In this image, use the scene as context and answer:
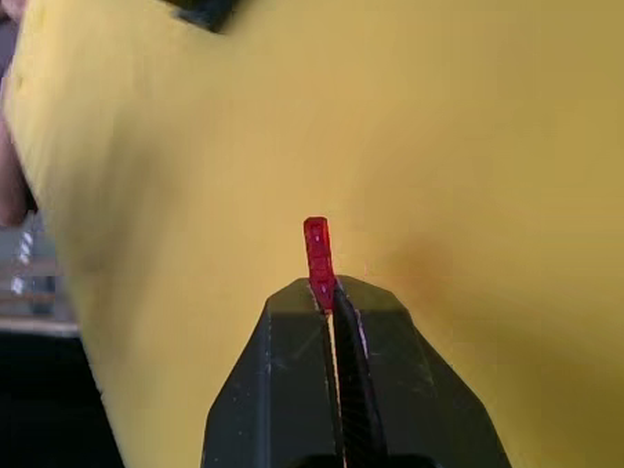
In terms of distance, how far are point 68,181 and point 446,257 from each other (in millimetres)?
284

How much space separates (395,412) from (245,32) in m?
0.150

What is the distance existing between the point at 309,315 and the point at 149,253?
160 mm

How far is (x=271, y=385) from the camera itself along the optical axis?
65mm

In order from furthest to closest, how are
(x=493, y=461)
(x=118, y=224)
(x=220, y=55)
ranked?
(x=118, y=224) > (x=220, y=55) > (x=493, y=461)

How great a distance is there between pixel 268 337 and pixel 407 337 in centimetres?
1.9

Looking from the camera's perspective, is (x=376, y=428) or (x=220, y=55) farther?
(x=220, y=55)

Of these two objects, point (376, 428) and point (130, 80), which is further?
point (130, 80)

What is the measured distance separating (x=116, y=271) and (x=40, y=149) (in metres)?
0.201

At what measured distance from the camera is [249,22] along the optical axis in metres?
0.179

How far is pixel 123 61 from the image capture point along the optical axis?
26.6 centimetres

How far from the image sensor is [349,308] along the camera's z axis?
0.269 ft

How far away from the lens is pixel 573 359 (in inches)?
3.60

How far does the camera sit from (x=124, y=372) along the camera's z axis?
0.234 m

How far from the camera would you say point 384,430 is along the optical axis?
61 mm

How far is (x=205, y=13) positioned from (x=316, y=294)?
0.428ft

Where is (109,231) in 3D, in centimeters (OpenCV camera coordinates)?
(-10.0, -0.1, 26.2)

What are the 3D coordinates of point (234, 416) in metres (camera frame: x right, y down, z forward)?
(-0.009, 0.022, 0.064)

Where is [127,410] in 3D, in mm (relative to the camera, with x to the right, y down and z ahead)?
(-80, 77, 228)

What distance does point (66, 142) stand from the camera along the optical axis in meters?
0.339

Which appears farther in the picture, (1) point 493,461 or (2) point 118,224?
(2) point 118,224

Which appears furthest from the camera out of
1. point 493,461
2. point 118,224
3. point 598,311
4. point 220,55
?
point 118,224

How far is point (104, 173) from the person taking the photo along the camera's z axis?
0.904 ft
